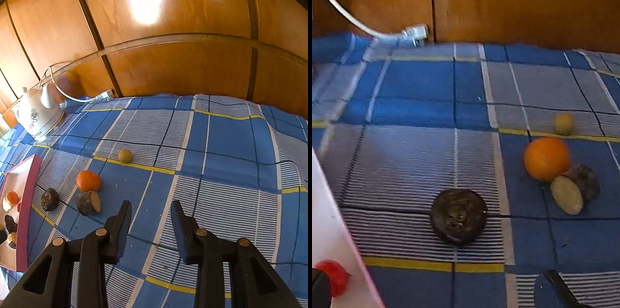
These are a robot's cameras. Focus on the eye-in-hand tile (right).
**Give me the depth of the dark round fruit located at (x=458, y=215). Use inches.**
8.7 inches

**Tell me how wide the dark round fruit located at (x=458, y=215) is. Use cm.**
4.2 centimetres

